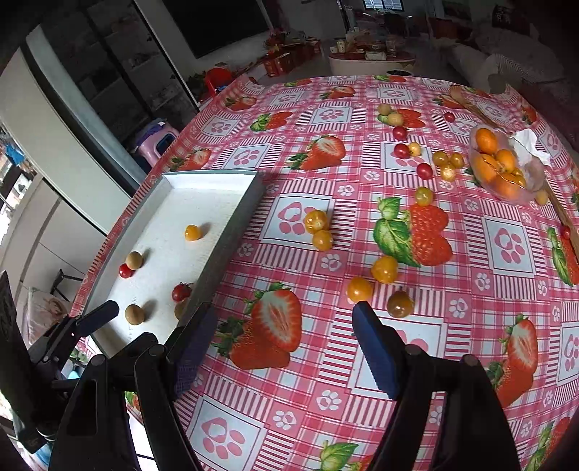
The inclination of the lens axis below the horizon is 53°.
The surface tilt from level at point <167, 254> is 2°.
